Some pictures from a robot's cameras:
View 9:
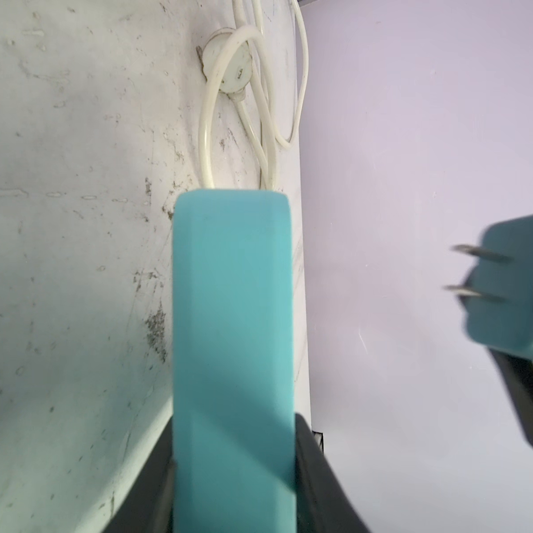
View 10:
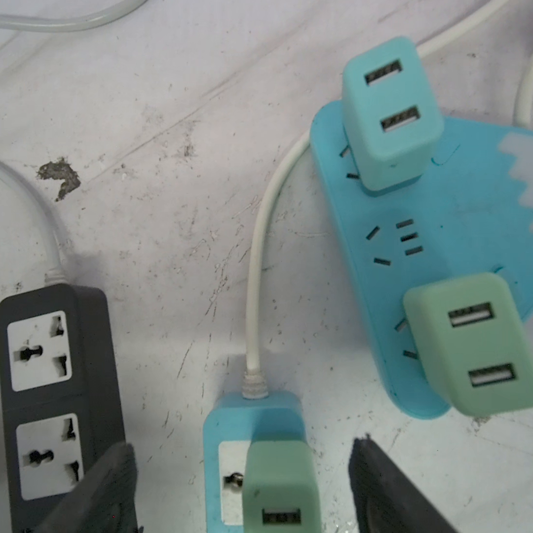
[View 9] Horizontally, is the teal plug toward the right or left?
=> Right.
